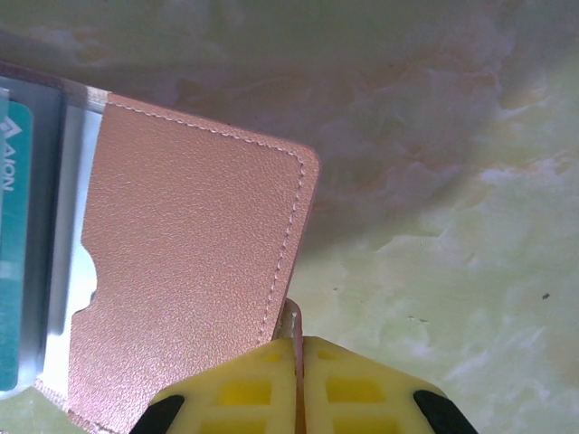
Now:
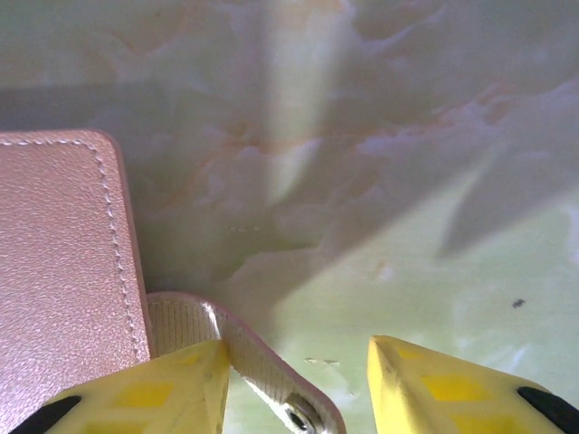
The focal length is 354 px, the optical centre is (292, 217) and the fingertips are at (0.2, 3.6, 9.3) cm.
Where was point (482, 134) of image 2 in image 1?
[551, 179]
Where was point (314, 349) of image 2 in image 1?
[416, 310]
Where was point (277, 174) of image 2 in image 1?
[429, 183]
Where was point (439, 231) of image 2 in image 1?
[512, 239]
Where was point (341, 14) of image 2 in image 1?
[493, 90]
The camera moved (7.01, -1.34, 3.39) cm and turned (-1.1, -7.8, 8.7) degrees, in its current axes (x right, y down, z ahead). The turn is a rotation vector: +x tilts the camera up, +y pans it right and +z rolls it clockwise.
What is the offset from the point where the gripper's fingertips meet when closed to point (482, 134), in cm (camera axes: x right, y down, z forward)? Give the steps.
In image 1: (551, 179)
Lens distortion: small
Corrected for the turn = (551, 179) rotated by (1.1, 7.8, -8.7) degrees = (624, 120)
Shift in x = 624 - 482 = 142 px
Pixels from centre = 624 - 292 = 332 px
Depth = (focal length * move right - pixels from centre * move ahead) / shift = (354 * 7.01 - 332 * 3.39) / 142 = (2481.54 - 1125.48) / 142 = 1356.06 / 142 = 9.5 cm
Right of the camera = (x - centre x) * depth / focal length = (482 - 292) * 9.5 / 354 = 5.1 cm
Down from the camera = (y - centre y) * depth / focal length = (134 - 217) * 9.5 / 354 = -2.2 cm
From the fingertips = (right, down, depth) - fingertips = (5.1, -2.2, 9.5) - (0.2, 3.6, 9.3) = (4.9, -5.8, 0.2) cm
Would closing now pinch that exact spot? no
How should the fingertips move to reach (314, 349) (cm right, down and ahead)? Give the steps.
In image 1: (416, 310)
Lens distortion: small
Corrected for the turn = (416, 310) rotated by (1.1, 7.8, -8.7) degrees = (486, 284)
Shift in x = 486 - 314 = 172 px
Pixels from centre = 486 - 292 = 194 px
Depth = (focal length * move right - pixels from centre * move ahead) / shift = (354 * 7.01 - 194 * 3.39) / 172 = (2481.54 - 657.66) / 172 = 1823.88 / 172 = 10.6 cm
Right of the camera = (x - centre x) * depth / focal length = (314 - 292) * 10.6 / 354 = 0.7 cm
Down from the camera = (y - centre y) * depth / focal length = (349 - 217) * 10.6 / 354 = 4.0 cm
From the fingertips = (right, down, depth) - fingertips = (0.7, 4.0, 10.6) - (0.2, 3.6, 9.3) = (0.5, 0.4, 1.3) cm
Would closing now pinch that exact spot? maybe
